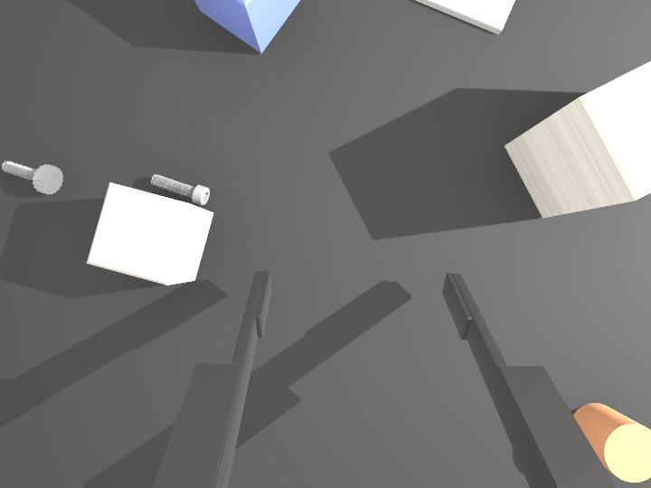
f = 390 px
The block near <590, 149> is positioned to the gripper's right.
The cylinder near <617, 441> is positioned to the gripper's right.
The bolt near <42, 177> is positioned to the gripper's left.
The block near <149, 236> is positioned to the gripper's left.
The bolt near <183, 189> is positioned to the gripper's left.
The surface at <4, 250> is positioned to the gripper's left.
